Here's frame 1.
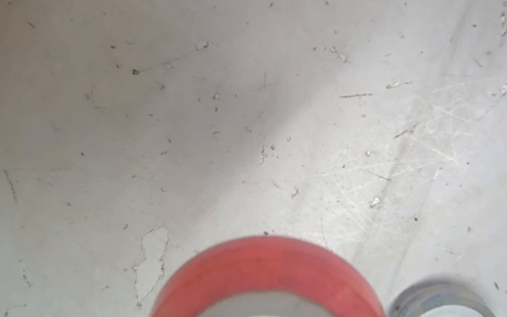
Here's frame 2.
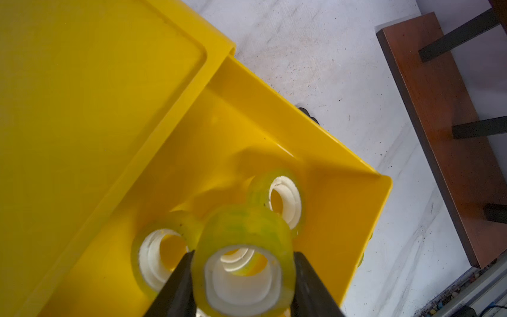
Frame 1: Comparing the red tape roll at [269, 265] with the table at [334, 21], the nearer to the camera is the red tape roll.
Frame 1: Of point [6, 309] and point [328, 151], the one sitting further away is point [6, 309].
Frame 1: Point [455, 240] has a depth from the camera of 17.6 cm.
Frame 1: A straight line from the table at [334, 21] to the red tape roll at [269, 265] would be 10.2 cm long.
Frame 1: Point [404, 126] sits 16.4 cm from the camera.
